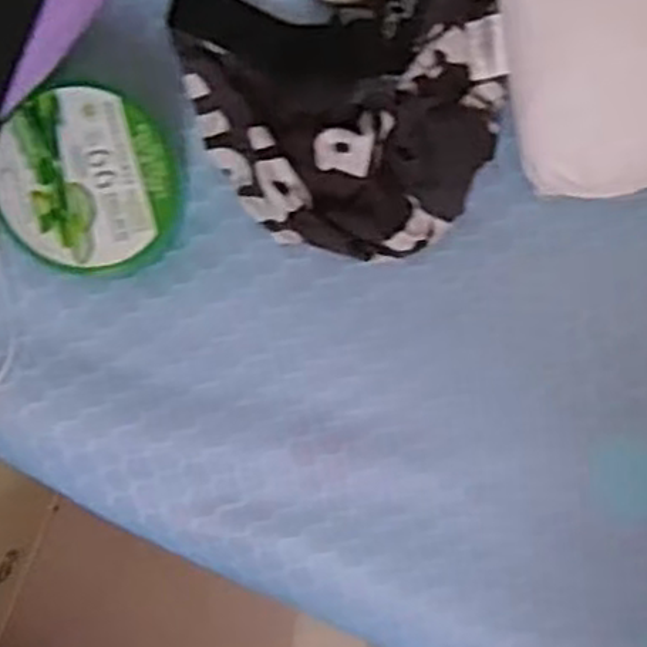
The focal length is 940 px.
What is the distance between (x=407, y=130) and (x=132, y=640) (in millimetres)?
815

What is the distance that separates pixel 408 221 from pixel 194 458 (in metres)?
0.19

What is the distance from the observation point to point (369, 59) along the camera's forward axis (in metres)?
0.55

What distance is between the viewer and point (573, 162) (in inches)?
21.06

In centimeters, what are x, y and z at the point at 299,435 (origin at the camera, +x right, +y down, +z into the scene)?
(-1.4, 6.9, 57.2)

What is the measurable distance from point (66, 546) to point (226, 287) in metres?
0.63

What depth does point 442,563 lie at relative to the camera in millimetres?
582

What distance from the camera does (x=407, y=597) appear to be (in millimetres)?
586

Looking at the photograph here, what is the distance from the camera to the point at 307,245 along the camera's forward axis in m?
0.57

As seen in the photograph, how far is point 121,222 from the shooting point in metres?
0.53

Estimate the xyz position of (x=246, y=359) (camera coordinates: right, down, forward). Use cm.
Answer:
(-4.5, 2.3, 57.4)

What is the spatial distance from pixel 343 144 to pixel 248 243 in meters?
0.08

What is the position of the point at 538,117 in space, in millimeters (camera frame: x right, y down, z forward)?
(118, -110, 533)

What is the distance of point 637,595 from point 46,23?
18.00 inches

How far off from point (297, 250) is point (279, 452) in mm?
121

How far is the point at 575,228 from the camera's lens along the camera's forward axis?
0.56 metres

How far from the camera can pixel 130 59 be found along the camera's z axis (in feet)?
1.89

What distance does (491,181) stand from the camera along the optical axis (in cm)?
56.7
